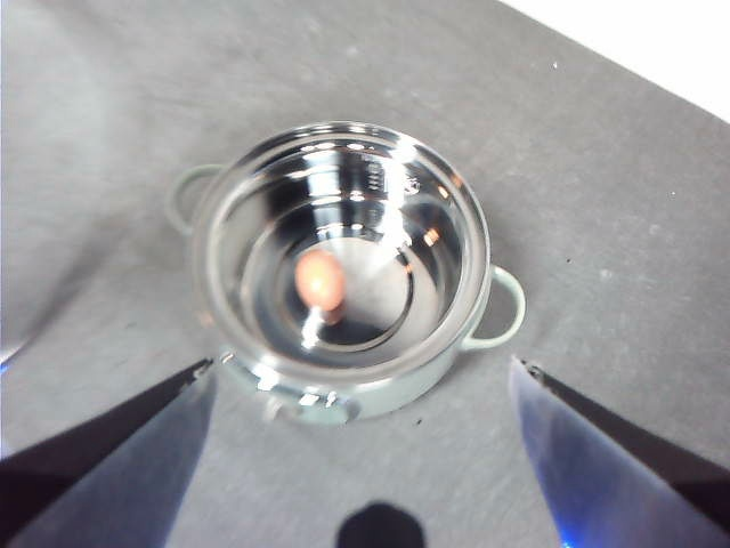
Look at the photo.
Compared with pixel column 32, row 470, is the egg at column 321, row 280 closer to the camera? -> no
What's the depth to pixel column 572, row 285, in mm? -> About 533 mm.
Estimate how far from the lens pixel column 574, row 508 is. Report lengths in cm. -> Maybe 10.4 cm.
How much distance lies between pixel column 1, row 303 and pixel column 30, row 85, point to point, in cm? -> Approximately 27.9 cm.
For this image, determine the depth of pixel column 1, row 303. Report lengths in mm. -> 515 mm from the camera.
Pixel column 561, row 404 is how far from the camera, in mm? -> Somewhere near 107 mm.
